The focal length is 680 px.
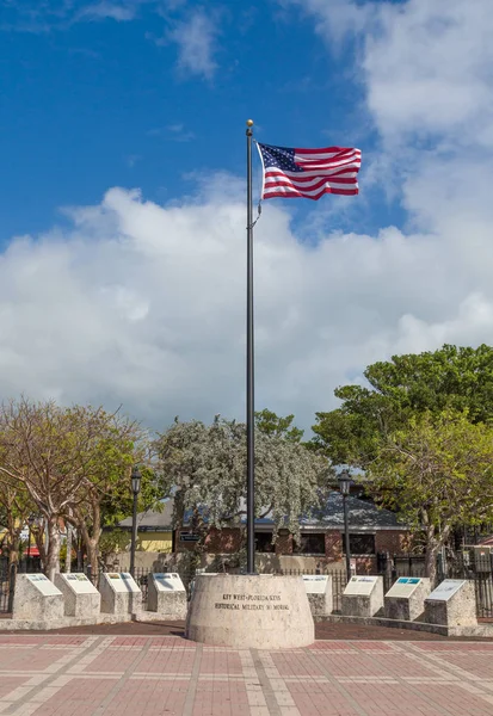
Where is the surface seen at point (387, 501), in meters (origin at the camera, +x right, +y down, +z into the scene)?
(7.28, 7.44, 35.31)

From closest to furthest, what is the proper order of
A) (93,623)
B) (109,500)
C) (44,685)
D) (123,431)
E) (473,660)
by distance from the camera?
1. (44,685)
2. (473,660)
3. (93,623)
4. (123,431)
5. (109,500)

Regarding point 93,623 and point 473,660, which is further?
point 93,623

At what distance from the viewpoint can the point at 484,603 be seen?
25.1m

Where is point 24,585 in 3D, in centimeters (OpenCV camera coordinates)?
(-504, 517, 1552)

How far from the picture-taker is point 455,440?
29922 millimetres

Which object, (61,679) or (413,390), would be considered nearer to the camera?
(61,679)

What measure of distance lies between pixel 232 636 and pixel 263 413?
132ft

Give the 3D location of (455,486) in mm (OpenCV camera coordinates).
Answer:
(8913, 5475, 29141)

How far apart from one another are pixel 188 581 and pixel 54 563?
9374 mm

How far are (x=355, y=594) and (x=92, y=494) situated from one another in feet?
50.8

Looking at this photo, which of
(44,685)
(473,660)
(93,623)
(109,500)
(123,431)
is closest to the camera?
(44,685)

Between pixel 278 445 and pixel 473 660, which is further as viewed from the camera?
pixel 278 445

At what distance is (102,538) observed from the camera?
40.2m

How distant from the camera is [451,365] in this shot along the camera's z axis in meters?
38.5

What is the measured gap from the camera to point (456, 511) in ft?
96.5

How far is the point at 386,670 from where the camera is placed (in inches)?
424

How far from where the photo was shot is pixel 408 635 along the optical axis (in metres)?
14.9

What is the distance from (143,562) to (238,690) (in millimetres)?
30832

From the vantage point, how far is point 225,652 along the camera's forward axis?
12227mm

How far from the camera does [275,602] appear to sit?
13.1 meters

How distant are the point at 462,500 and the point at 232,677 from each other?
71.7 feet

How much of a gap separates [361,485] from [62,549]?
20.7 metres
